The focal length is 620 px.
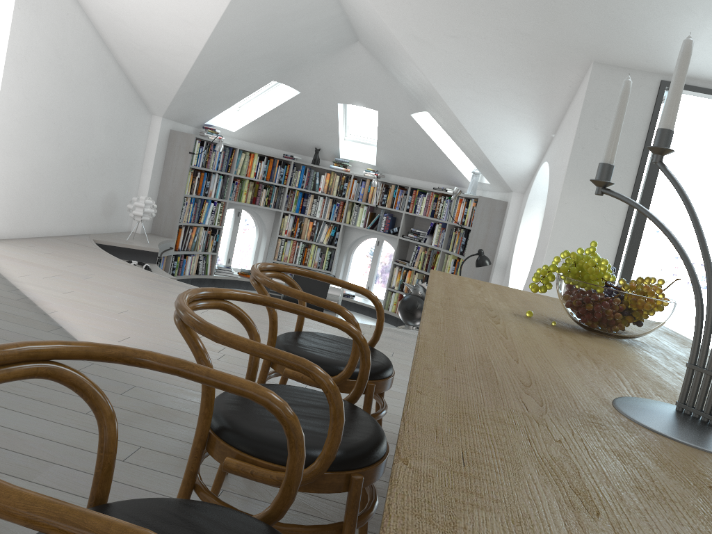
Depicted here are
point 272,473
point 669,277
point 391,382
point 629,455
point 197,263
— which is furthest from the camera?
point 669,277

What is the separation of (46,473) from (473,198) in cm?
667

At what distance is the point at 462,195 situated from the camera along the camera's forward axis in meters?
8.15

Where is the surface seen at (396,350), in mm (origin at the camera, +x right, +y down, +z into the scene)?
(301, 756, 4557)

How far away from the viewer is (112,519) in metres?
0.60

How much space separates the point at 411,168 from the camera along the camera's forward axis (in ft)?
30.1

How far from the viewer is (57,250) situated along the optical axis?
18.1 feet

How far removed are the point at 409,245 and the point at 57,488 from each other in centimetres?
768

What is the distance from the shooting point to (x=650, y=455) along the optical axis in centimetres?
85

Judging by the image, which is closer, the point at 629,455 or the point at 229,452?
the point at 629,455

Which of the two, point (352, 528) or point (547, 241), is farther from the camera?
point (547, 241)

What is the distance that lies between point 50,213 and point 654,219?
608 centimetres

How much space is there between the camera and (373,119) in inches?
881

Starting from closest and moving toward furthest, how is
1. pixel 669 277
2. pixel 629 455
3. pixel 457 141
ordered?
pixel 629 455 < pixel 457 141 < pixel 669 277

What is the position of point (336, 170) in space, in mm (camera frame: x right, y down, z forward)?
(-291, -1182, 9366)

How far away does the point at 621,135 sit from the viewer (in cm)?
476

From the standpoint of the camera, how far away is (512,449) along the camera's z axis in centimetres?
76

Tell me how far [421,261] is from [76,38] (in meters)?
5.12

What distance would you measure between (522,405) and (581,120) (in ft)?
14.1

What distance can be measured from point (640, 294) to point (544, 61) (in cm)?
350

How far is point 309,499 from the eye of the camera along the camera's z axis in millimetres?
2133

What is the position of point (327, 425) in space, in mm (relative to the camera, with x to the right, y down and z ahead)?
(-70, 438, 1522)

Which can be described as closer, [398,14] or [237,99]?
[398,14]
